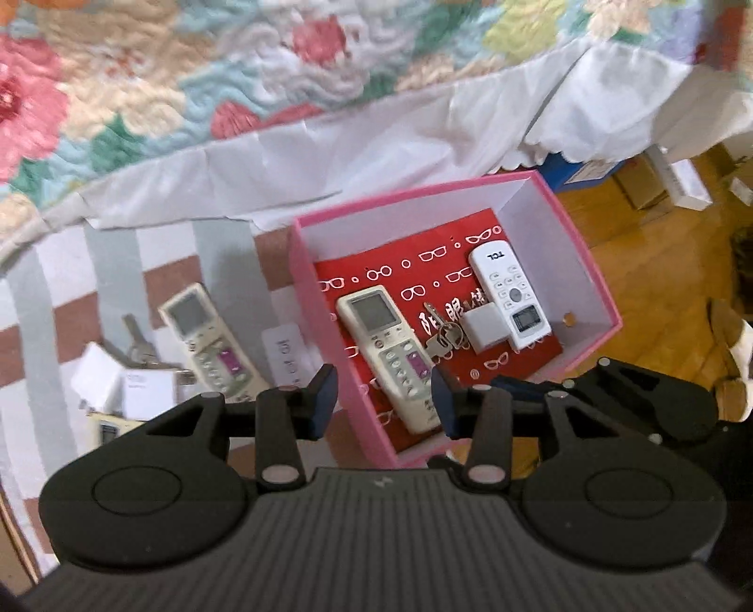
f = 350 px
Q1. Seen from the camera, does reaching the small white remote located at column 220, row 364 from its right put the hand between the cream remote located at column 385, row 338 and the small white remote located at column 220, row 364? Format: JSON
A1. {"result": "yes"}

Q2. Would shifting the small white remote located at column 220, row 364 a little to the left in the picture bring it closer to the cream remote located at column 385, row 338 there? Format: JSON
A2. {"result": "no"}

